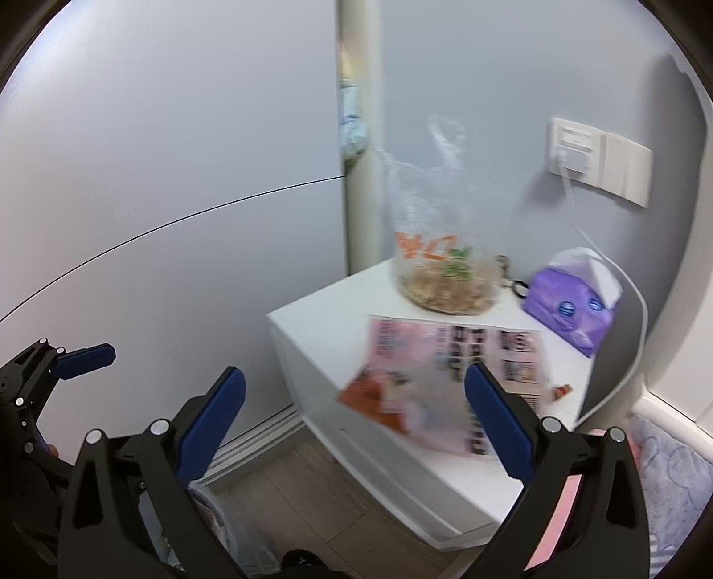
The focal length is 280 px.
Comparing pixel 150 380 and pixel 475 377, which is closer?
pixel 475 377

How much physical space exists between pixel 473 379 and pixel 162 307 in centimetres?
45.9

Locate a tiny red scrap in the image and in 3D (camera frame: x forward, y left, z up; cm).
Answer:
(561, 392), at (20.9, -21.2, -9.8)

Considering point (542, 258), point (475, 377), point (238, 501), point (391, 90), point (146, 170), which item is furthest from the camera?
point (238, 501)

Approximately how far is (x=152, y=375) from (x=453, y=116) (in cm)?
71.5

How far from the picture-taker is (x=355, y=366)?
0.28 m

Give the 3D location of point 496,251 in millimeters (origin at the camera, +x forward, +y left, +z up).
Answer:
(432, -249, 81)

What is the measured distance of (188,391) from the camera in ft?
1.51

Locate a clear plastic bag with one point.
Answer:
(445, 275)

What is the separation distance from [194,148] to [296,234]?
25.7cm

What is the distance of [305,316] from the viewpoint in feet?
1.18

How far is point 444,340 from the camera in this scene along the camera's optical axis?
0.27 meters

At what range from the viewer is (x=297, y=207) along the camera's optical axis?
48.8 centimetres

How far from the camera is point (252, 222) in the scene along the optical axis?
43.9 centimetres

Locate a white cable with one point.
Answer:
(645,316)

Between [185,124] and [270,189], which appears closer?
[185,124]

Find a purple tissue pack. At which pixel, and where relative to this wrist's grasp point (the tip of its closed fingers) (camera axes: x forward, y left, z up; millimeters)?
(573, 312), offset (140, -280, 17)

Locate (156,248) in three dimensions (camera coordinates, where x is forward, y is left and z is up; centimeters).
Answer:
(33.4, 30.6, 7.5)

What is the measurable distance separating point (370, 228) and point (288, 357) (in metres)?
0.35

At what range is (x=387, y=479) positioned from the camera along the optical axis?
0.30 metres

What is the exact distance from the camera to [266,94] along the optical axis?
0.34m
